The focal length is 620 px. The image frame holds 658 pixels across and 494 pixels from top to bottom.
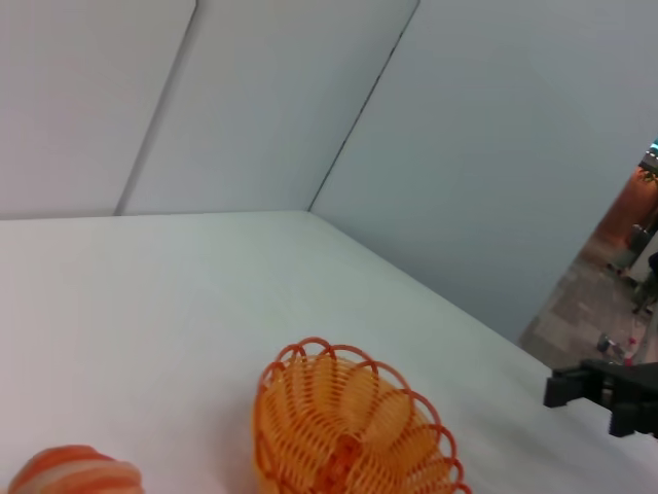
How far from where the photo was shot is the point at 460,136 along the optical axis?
2.886 feet

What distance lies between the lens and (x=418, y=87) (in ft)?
2.895

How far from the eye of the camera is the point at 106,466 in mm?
256

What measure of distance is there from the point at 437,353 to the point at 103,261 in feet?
1.217

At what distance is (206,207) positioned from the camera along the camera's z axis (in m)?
0.722

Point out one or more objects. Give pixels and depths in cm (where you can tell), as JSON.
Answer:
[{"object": "bread", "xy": [72, 472], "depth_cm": 24.5}, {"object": "basket", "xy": [350, 433]}]

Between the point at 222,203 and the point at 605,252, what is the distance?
510.5cm

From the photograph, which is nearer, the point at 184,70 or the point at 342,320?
the point at 184,70

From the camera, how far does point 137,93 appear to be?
1.734 feet

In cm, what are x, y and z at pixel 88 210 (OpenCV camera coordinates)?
(-20.9, -3.5, 56.6)

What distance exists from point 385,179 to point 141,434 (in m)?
0.635

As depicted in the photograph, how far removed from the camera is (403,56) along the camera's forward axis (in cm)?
88.0

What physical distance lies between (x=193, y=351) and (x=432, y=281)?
0.542 meters

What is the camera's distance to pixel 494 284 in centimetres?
91.3

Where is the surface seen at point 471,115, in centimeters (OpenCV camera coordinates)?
(20.6, -18.5, 86.9)

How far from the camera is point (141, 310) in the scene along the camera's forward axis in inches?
18.78

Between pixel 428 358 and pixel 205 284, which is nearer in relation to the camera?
pixel 205 284

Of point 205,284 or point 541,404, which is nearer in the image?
point 205,284
